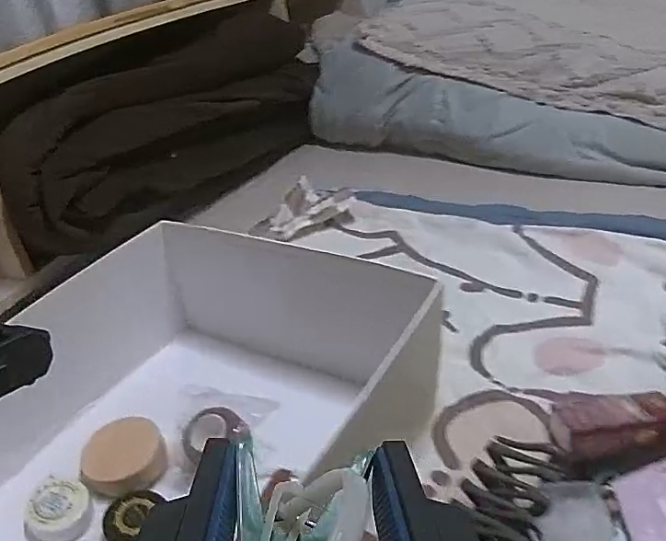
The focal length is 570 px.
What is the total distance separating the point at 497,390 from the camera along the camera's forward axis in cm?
43.4

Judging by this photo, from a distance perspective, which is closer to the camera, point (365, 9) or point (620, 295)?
point (620, 295)

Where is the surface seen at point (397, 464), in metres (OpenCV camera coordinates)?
(0.013, 0.038, 0.107)

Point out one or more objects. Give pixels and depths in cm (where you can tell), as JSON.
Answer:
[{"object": "small white tin", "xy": [58, 508], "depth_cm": 34.0}, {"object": "white box", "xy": [413, 314]}, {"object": "round wooden lid", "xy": [121, 454], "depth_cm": 38.3}, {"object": "patterned blanket", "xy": [624, 268], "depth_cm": 52.6}]

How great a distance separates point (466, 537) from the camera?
85mm

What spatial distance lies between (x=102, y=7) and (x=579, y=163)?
97.0cm

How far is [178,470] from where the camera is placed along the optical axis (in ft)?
1.289

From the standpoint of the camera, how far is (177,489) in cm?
37.8

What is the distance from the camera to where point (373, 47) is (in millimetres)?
911

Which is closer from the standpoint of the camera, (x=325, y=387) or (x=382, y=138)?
(x=325, y=387)

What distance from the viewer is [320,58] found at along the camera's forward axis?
0.984 metres

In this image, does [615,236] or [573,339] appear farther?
[615,236]

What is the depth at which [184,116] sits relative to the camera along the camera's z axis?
29.41 inches

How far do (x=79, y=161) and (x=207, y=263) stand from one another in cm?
26.7

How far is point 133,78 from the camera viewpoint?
27.40 inches

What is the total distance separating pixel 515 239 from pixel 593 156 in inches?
12.11

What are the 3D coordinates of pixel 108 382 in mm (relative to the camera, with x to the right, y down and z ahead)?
(-199, 97, 469)

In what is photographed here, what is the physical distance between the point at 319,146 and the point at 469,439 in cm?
73.7
